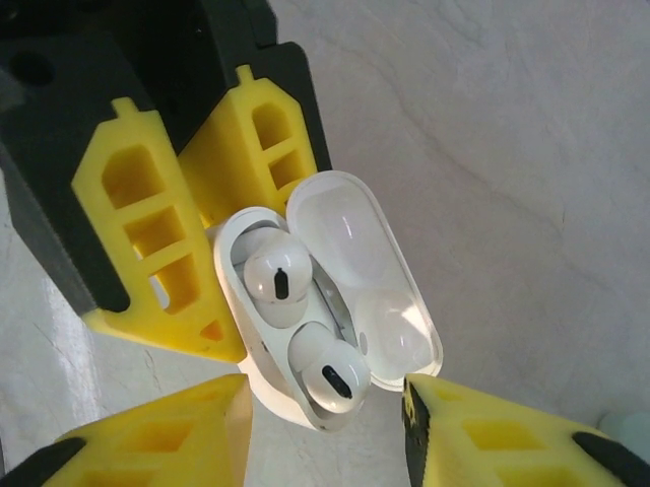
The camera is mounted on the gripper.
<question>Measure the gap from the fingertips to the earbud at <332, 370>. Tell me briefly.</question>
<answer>My estimate: 0.3 in.</answer>
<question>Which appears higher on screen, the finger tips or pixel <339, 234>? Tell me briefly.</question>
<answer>Pixel <339, 234> is higher in the picture.</answer>
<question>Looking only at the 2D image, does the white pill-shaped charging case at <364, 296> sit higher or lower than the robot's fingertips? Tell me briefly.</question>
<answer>The white pill-shaped charging case at <364, 296> is higher in the 2D image.</answer>
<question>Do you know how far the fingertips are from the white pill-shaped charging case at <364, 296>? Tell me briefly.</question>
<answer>That's about 1.0 in.</answer>
